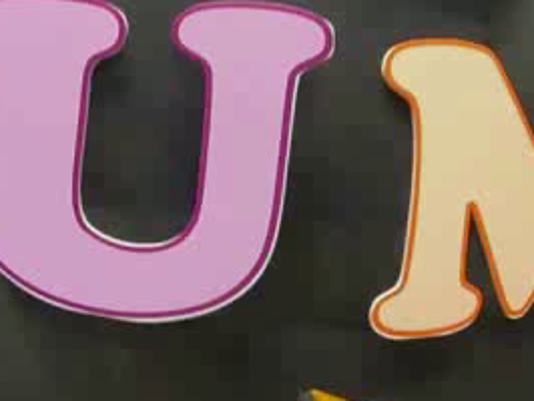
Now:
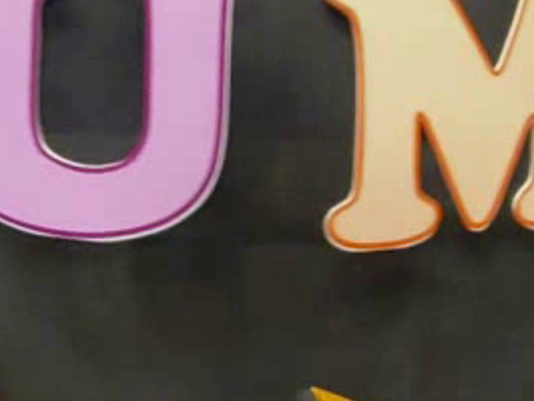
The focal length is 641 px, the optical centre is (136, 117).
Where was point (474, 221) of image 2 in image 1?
[513, 309]
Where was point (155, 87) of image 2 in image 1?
[210, 167]
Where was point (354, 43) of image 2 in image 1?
[413, 130]
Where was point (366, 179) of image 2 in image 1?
[414, 268]
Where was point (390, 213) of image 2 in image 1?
[434, 301]
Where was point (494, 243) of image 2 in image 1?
[528, 329]
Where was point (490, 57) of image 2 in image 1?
out of view
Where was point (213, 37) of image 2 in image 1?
[276, 119]
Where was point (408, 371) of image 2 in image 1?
out of view
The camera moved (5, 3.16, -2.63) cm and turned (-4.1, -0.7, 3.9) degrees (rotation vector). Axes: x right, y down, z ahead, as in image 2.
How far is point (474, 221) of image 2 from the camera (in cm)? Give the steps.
In image 1: (513, 309)
Lens distortion: too large to triangulate
Depth ≈ 54.5 cm
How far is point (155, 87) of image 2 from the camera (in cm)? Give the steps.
In image 1: (210, 167)
Lens distortion: too large to triangulate
Depth ≈ 54.4 cm
